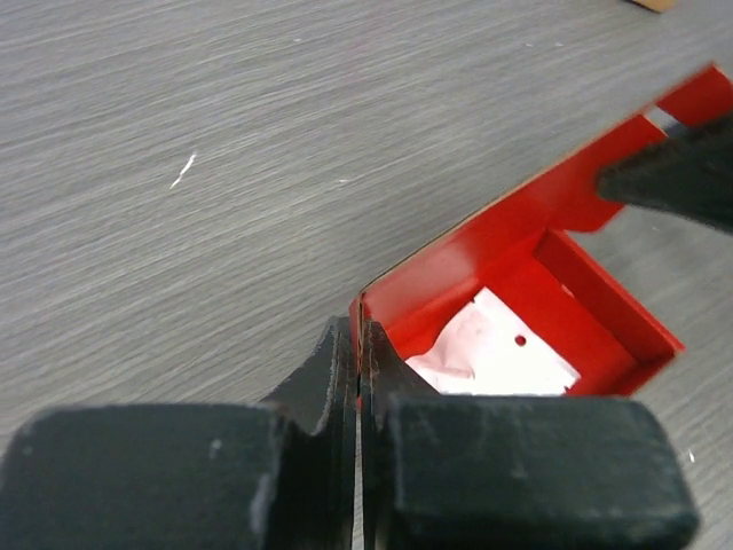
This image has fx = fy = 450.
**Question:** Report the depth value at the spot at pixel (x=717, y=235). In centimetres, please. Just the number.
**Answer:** 25.9

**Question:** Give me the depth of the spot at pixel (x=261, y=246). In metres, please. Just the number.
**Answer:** 0.228

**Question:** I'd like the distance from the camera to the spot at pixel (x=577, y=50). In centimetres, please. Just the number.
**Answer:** 30.0

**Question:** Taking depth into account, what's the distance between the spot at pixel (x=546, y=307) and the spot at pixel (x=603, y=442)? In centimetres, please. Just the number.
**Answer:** 20.5

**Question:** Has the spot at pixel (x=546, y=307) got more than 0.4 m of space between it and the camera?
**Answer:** No

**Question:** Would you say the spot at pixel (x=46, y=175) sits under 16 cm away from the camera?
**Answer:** No

